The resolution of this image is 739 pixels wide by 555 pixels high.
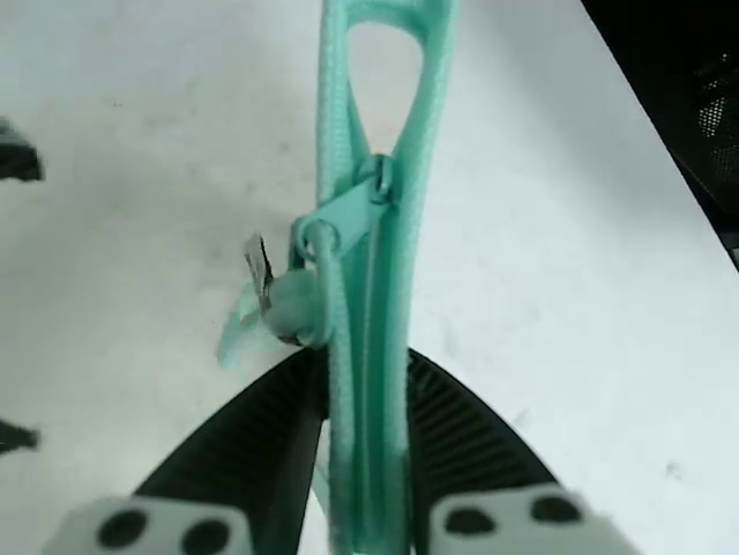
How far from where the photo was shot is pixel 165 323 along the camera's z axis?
26.8 centimetres

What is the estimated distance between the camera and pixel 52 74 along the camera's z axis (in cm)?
26.7

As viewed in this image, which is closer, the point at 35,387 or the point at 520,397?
the point at 35,387

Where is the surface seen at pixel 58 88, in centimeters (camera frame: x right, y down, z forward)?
(-16.5, -9.7, 26.7)

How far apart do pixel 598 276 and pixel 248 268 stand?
10.02 inches

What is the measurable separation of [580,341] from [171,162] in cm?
29.0

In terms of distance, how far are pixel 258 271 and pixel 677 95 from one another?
1.372ft

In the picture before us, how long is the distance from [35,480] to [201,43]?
242mm

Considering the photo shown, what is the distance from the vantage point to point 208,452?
0.093m

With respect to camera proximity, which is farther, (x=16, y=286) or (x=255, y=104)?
(x=255, y=104)

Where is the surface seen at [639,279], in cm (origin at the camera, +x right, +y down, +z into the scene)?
(19.9, 0.1, 40.2)

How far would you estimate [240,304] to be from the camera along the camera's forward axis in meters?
0.283

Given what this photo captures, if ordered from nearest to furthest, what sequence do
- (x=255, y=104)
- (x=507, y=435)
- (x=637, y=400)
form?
(x=507, y=435) < (x=255, y=104) < (x=637, y=400)

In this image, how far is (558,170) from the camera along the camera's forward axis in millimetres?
389

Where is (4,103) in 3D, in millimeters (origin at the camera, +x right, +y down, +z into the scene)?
(-186, -86, 256)

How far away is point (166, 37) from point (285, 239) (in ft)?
0.428

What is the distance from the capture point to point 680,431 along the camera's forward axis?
15.47 inches

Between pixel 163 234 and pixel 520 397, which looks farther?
pixel 520 397

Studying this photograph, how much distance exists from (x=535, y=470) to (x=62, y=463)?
0.237 meters

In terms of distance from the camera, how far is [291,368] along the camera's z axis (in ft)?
0.406

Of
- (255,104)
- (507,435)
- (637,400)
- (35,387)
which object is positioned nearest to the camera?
(507,435)

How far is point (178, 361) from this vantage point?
268 millimetres

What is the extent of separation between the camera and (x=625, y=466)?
1.204 ft
